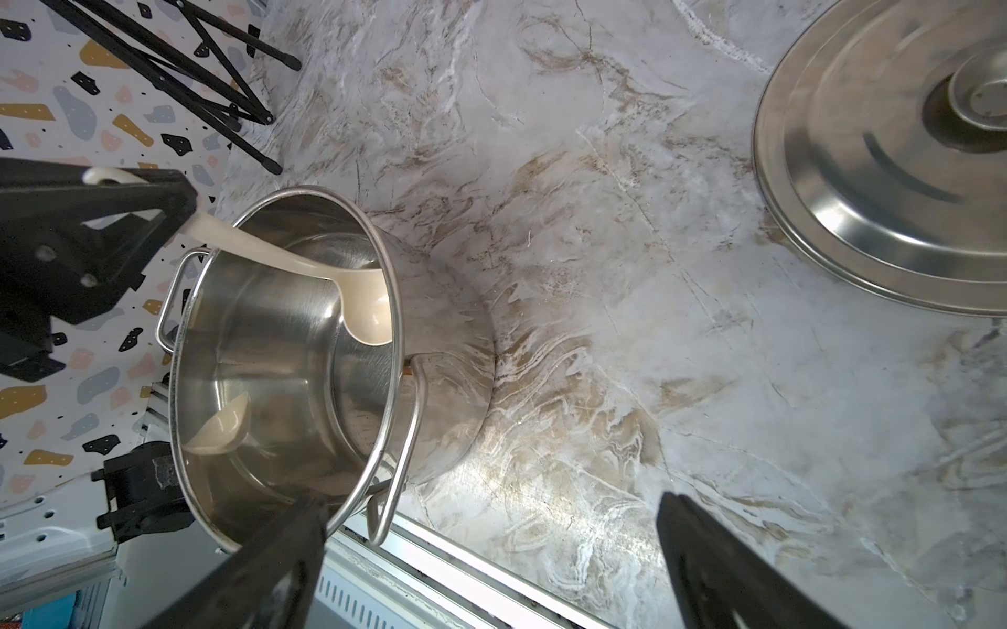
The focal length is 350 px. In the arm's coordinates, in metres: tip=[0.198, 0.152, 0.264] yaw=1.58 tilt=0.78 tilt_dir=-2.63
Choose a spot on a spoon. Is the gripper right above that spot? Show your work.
Spoon: at (362, 286)
Spot straight below the gripper: (617, 428)
Gap right in the image ~ -0.206 m
Gap up in the image ~ 0.118 m
Image right, in the arm's axes = (cos(yaw), sin(yaw)) = (cos(1.58), sin(1.58)) = (-0.009, 1.000)
Image up, in the arm's axes = (-sin(yaw), cos(yaw)) = (-1.000, -0.009)
Move = gap right * image right + gap up * image up = -0.206 * (-0.009, 1.000) + 0.118 * (-1.000, -0.009) = (-0.116, -0.207) m
Target = tip + move = (0.198, 0.152) + (-0.116, -0.207) = (0.082, -0.055) m
Distance to move = sqrt((-0.116)**2 + (-0.207)**2) = 0.237 m
Lined up (within 0.02 m)? 0.237 >= 0.02, so no
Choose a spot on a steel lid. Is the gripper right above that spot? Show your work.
Steel lid: at (882, 140)
Spot straight below the gripper: (617, 428)
Gap right in the image ~ 0.201 m
Gap up in the image ~ 0.201 m
Image right, in the arm's axes = (cos(yaw), sin(yaw)) = (cos(1.58), sin(1.58)) = (-0.009, 1.000)
Image up, in the arm's axes = (-sin(yaw), cos(yaw)) = (-1.000, -0.009)
Move = gap right * image right + gap up * image up = 0.201 * (-0.009, 1.000) + 0.201 * (-1.000, -0.009) = (-0.203, 0.199) m
Target = tip + move = (0.198, 0.152) + (-0.203, 0.199) = (-0.005, 0.351) m
Distance to move = sqrt((-0.203)**2 + 0.199**2) = 0.284 m
Lined up (within 0.02 m)? 0.284 >= 0.02, so no
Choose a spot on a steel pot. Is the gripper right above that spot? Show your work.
Steel pot: at (358, 411)
Spot straight below the gripper: (617, 428)
Gap right in the image ~ -0.300 m
Gap up in the image ~ 0.006 m
Image right, in the arm's axes = (cos(yaw), sin(yaw)) = (cos(1.58), sin(1.58)) = (-0.009, 1.000)
Image up, in the arm's axes = (-sin(yaw), cos(yaw)) = (-1.000, -0.009)
Move = gap right * image right + gap up * image up = -0.300 * (-0.009, 1.000) + 0.006 * (-1.000, -0.009) = (-0.003, -0.300) m
Target = tip + move = (0.198, 0.152) + (-0.003, -0.300) = (0.195, -0.148) m
Distance to move = sqrt((-0.003)**2 + (-0.300)**2) = 0.300 m
Lined up (within 0.02 m)? 0.300 >= 0.02, so no
